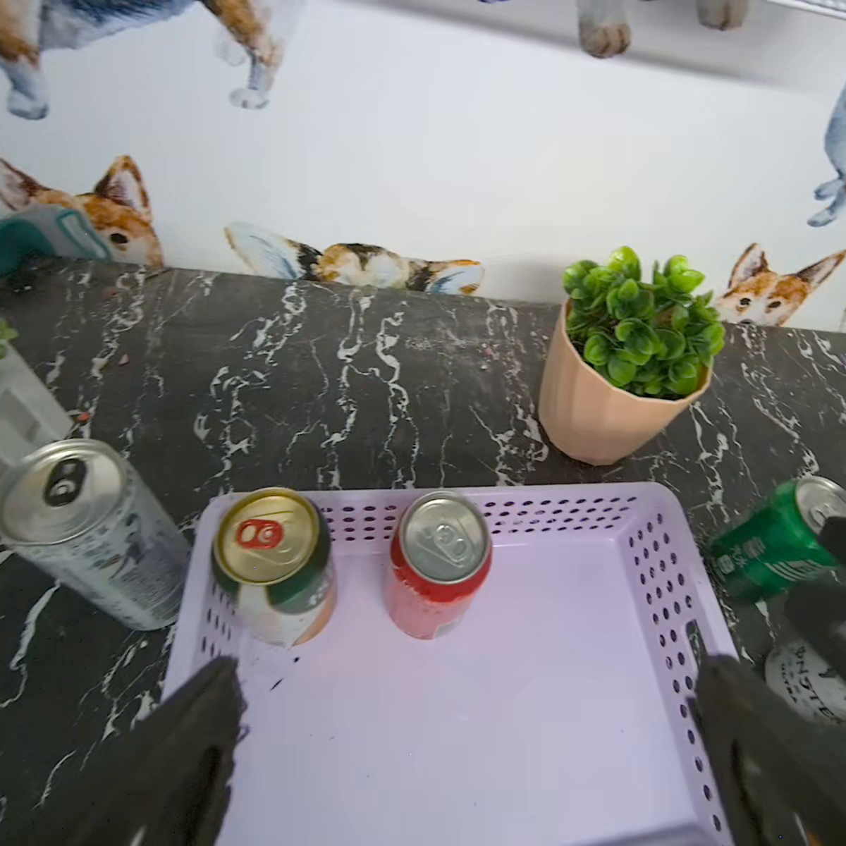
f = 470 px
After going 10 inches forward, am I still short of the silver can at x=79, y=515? no
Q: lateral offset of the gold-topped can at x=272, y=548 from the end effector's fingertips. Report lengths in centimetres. left by 11.3 centimetres
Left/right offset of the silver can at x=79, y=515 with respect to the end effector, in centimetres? left by 19.1 centimetres
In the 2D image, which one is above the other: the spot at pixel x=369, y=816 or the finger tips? the finger tips
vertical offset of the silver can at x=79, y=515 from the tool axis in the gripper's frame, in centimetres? down by 5.6 centimetres
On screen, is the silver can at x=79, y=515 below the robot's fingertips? no
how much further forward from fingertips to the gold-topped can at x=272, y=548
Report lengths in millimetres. 140 millimetres
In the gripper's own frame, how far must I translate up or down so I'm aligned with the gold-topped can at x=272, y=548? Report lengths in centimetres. down by 9.3 centimetres
